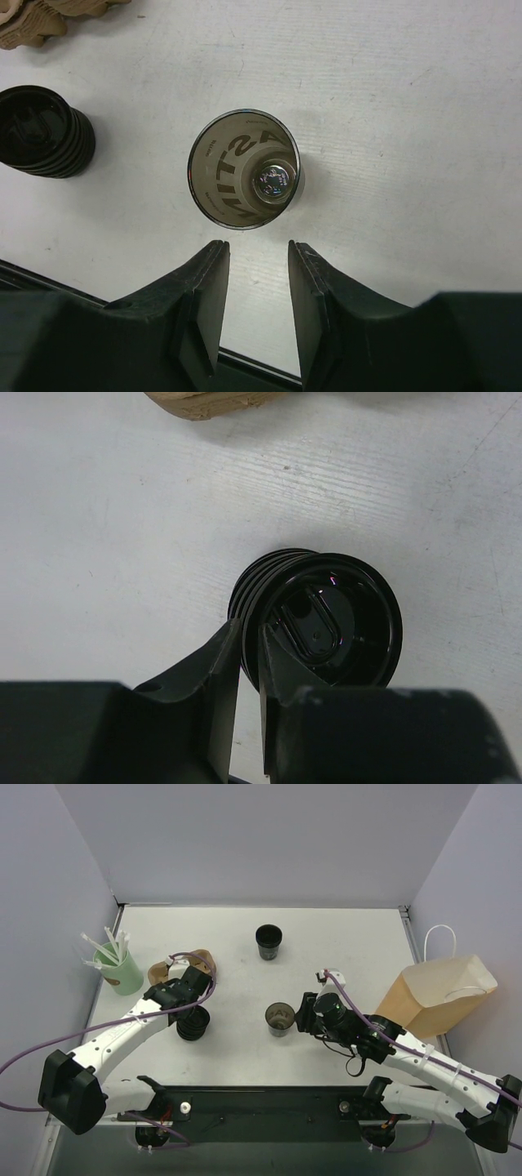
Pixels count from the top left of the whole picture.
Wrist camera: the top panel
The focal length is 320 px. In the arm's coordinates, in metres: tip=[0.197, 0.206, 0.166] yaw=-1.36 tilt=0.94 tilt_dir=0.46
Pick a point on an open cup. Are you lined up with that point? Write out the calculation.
Open cup: pixel (243, 171)
Going straight down, the gripper lands at: (311, 220)
Gap right in the picture ≈ -0.065 m
Gap up in the picture ≈ 0.048 m
Picture right, in the arm's axes = (cos(yaw), sin(yaw)) = (cos(-1.36), sin(-1.36)) = (0.209, -0.978)
Picture up, in the arm's axes = (-sin(yaw), cos(yaw)) = (0.978, 0.209)
Move = gap right × picture right + gap up × picture up = -0.065 × (0.209, -0.978) + 0.048 × (0.978, 0.209) = (0.033, 0.074) m
New position = tip + move = (0.197, 0.206) + (0.033, 0.074) = (0.230, 0.280) m
Length of the move = √(0.033² + 0.074²) = 0.081 m
Lined up (within 0.02 m)? 0.081 ≥ 0.02, so no
